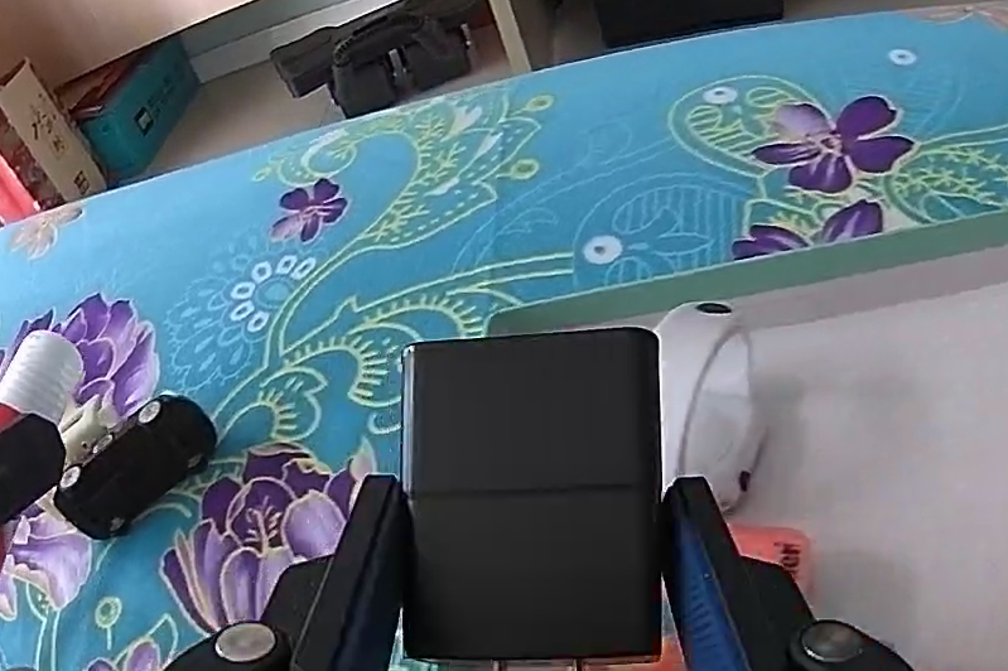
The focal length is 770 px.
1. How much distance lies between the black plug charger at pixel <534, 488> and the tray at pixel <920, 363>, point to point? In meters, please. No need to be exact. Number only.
0.16
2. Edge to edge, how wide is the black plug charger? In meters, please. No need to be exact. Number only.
0.04
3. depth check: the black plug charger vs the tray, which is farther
tray
